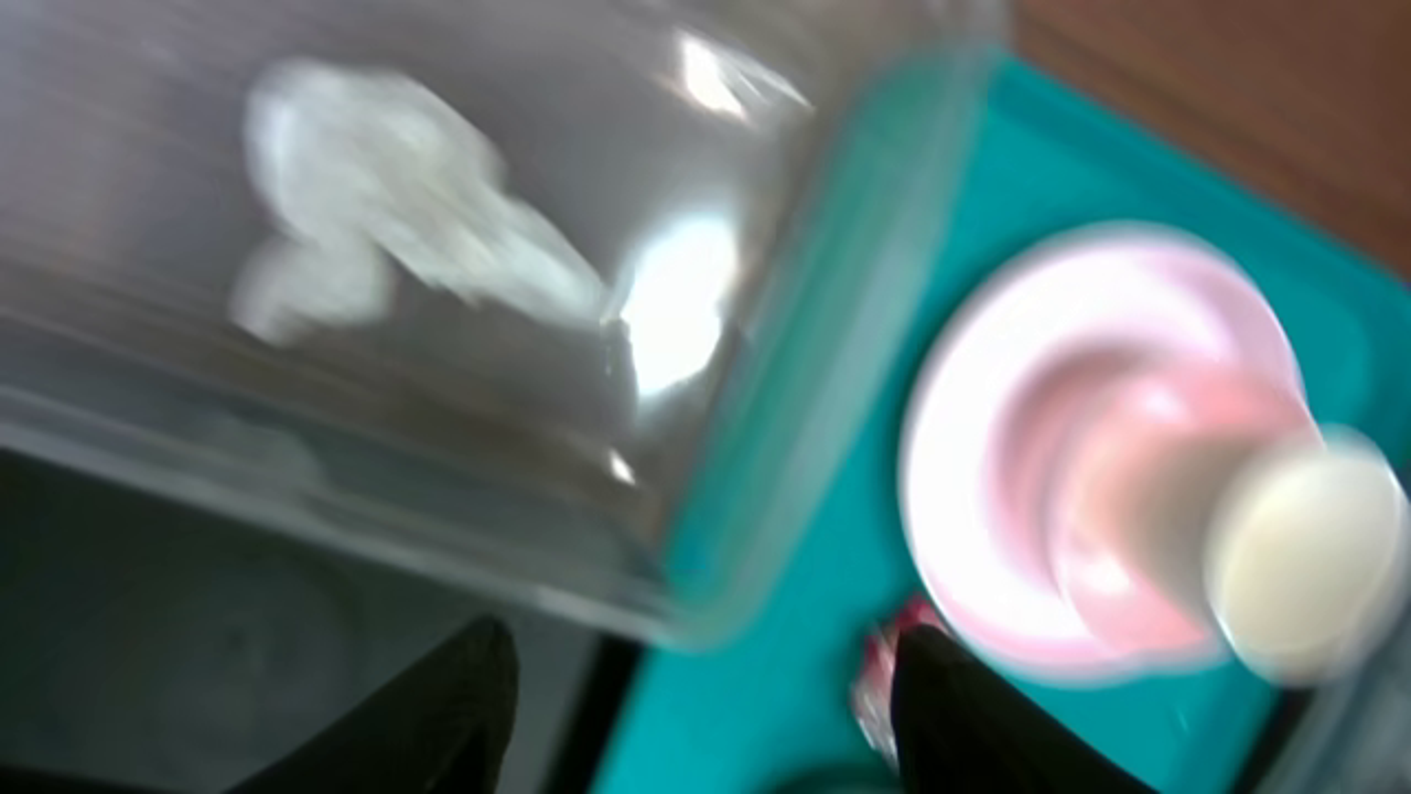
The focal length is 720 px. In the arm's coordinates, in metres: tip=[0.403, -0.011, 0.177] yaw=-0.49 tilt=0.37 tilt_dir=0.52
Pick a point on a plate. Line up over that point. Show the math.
Plate: pixel (995, 486)
Going straight down, the gripper lands at: (608, 420)
Error right in the picture ≈ 0.161 m
Error up in the picture ≈ -0.031 m
Picture right, in the arm's axes = (cos(yaw), sin(yaw)) = (cos(-0.49), sin(-0.49)) = (0.882, -0.471)
Picture up, in the arm's axes = (-sin(yaw), cos(yaw)) = (0.471, 0.882)
Move = error right * picture right + error up * picture up = 0.161 * (0.882, -0.471) + (-0.031) * (0.471, 0.882) = (0.127, -0.103) m
New position = tip + move = (0.403, -0.011) + (0.127, -0.103) = (0.530, -0.114) m
Length of the move = sqrt(0.127^2 + (-0.103)^2) = 0.164 m
Already lined up (within 0.02 m)? 0.164 >= 0.02, so no
